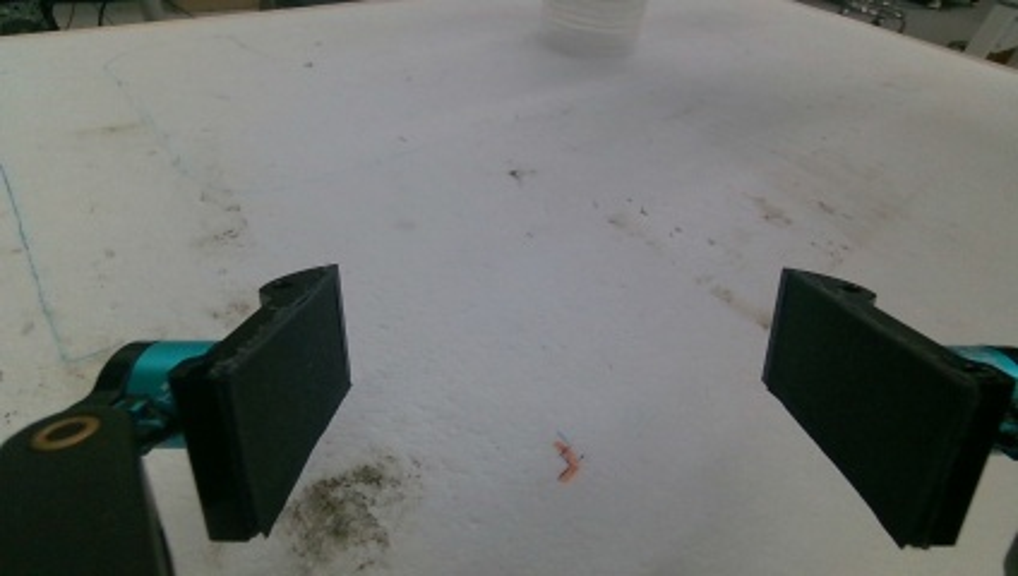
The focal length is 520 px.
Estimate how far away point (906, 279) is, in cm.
21.1
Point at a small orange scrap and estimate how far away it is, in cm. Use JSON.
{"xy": [567, 452], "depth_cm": 13.5}
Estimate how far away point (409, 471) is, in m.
0.13
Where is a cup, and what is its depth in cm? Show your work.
Position in the image: (591, 27)
Endpoints: (543, 27), (639, 27)
Span in pixels = 639 − 543 = 96 px
Real span ≈ 6.5 cm
Depth = focal length × real span ÷ span in pixels = 520 × 6.5 ÷ 96 = 35.2 cm
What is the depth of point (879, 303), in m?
0.20
